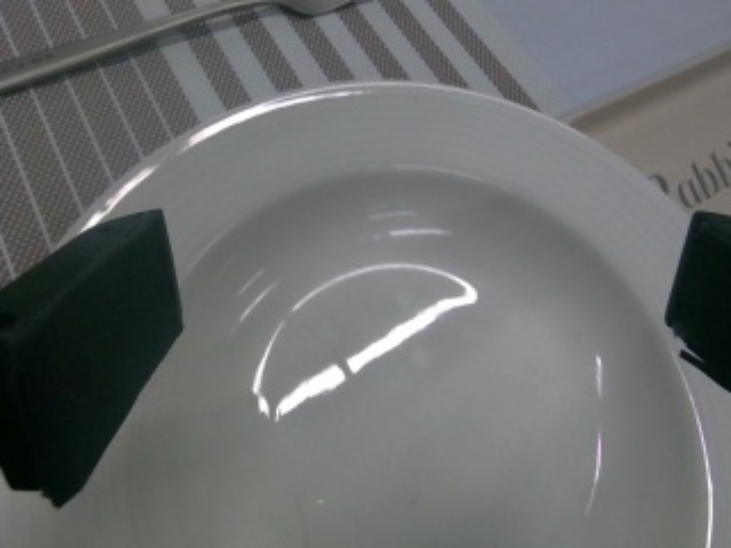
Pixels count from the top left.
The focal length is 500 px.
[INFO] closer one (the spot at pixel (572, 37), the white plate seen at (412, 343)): white plate seen at (412, 343)
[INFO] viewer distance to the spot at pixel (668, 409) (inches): 5.7
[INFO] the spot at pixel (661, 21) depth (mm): 257
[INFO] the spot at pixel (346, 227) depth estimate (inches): 6.5
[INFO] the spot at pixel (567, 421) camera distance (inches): 6.1
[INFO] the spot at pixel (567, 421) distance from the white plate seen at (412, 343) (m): 0.056
